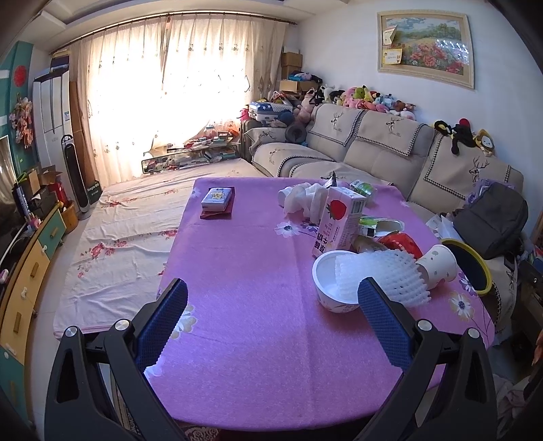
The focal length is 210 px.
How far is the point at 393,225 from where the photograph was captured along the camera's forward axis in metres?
0.30

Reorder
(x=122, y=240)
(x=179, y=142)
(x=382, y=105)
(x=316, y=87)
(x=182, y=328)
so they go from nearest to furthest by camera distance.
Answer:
(x=182, y=328)
(x=122, y=240)
(x=382, y=105)
(x=316, y=87)
(x=179, y=142)

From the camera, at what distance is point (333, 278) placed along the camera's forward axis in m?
0.28

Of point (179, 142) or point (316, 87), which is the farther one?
point (179, 142)

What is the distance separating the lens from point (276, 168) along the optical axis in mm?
1782

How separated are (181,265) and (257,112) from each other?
2316 millimetres

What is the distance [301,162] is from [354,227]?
1434 millimetres

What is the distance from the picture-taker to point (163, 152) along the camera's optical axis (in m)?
2.39

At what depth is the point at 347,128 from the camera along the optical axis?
175.4 cm

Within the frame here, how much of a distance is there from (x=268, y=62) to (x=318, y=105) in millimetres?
1138

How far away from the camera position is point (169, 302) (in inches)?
3.46

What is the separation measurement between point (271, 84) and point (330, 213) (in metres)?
2.99

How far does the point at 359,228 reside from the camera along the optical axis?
309 mm

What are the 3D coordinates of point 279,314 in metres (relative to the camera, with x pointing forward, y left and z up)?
(0.262, -0.013, -0.122)

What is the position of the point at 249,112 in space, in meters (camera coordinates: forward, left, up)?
(2.384, 0.260, 1.413)

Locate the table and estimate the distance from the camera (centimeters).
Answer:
(244,271), 32.6 centimeters

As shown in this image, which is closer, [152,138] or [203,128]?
[152,138]

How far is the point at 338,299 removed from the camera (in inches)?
8.82

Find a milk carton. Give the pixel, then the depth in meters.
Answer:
[339, 221], 0.302 meters
